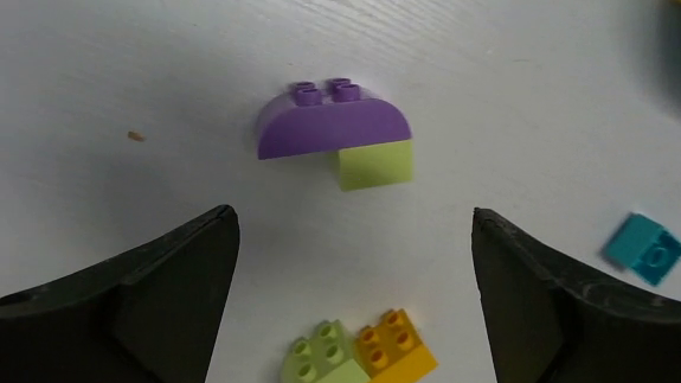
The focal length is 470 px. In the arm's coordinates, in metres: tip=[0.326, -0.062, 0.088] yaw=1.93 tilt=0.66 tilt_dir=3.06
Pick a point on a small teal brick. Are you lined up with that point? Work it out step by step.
Small teal brick: pixel (643, 247)
Where the gripper would land if it went straight down: (309, 154)
Gap right in the picture ~ 0.189 m
Gap up in the picture ~ -0.066 m
Picture right, in the arm's axes = (cos(yaw), sin(yaw)) = (cos(1.93), sin(1.93)) = (-0.352, 0.936)
Picture up, in the arm's axes = (-sin(yaw), cos(yaw)) = (-0.936, -0.352)
Move = gap right * picture right + gap up * picture up = 0.189 * (-0.352, 0.936) + (-0.066) * (-0.936, -0.352) = (-0.005, 0.200) m
New position = tip + move = (0.326, -0.062) + (-0.005, 0.200) = (0.321, 0.138) m
Distance to move = sqrt((-0.005)**2 + 0.200**2) = 0.200 m
Lined up (within 0.02 m)? 0.200 >= 0.02, so no
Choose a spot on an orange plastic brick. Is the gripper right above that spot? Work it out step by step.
Orange plastic brick: pixel (396, 357)
Where the gripper would land if it went straight down: (309, 154)
Gap right in the picture ~ 0.036 m
Gap up in the picture ~ -0.104 m
Picture right, in the arm's axes = (cos(yaw), sin(yaw)) = (cos(1.93), sin(1.93)) = (-0.352, 0.936)
Picture up, in the arm's axes = (-sin(yaw), cos(yaw)) = (-0.936, -0.352)
Move = gap right * picture right + gap up * picture up = 0.036 * (-0.352, 0.936) + (-0.104) * (-0.936, -0.352) = (0.085, 0.070) m
New position = tip + move = (0.326, -0.062) + (0.085, 0.070) = (0.411, 0.008) m
Distance to move = sqrt(0.085**2 + 0.070**2) = 0.110 m
Lined up (within 0.02 m)? 0.110 >= 0.02, so no
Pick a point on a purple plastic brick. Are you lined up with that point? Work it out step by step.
Purple plastic brick: pixel (309, 119)
Where the gripper would land if it went straight down: (309, 154)
Gap right in the picture ~ -0.005 m
Gap up in the picture ~ 0.024 m
Picture right, in the arm's axes = (cos(yaw), sin(yaw)) = (cos(1.93), sin(1.93)) = (-0.352, 0.936)
Picture up, in the arm's axes = (-sin(yaw), cos(yaw)) = (-0.936, -0.352)
Move = gap right * picture right + gap up * picture up = -0.005 * (-0.352, 0.936) + 0.024 * (-0.936, -0.352) = (-0.021, -0.013) m
New position = tip + move = (0.326, -0.062) + (-0.021, -0.013) = (0.305, -0.075) m
Distance to move = sqrt((-0.021)**2 + (-0.013)**2) = 0.025 m
Lined up (within 0.02 m)? 0.025 >= 0.02, so no
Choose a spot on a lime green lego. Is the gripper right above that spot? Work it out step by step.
Lime green lego: pixel (322, 371)
Where the gripper would land if it went straight down: (309, 154)
Gap right in the picture ~ -0.002 m
Gap up in the picture ~ -0.105 m
Picture right, in the arm's axes = (cos(yaw), sin(yaw)) = (cos(1.93), sin(1.93)) = (-0.352, 0.936)
Picture up, in the arm's axes = (-sin(yaw), cos(yaw)) = (-0.936, -0.352)
Move = gap right * picture right + gap up * picture up = -0.002 * (-0.352, 0.936) + (-0.105) * (-0.936, -0.352) = (0.099, 0.035) m
New position = tip + move = (0.326, -0.062) + (0.099, 0.035) = (0.425, -0.027) m
Distance to move = sqrt(0.099**2 + 0.035**2) = 0.105 m
Lined up (within 0.02 m)? 0.105 >= 0.02, so no
